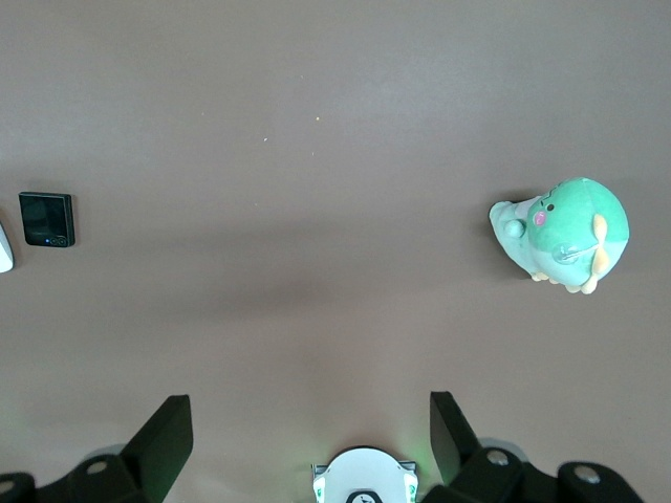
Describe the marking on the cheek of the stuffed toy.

A round pink spot

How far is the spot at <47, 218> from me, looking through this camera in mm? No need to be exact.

around 627 mm

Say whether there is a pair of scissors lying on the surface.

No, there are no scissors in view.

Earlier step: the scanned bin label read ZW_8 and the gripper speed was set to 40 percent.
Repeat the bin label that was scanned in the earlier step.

ZW_8

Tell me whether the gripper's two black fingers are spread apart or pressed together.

The two black fingers are spread apart.

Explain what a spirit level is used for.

A spirit level is used to check whether a surface is perfectly horizontal or vertical.

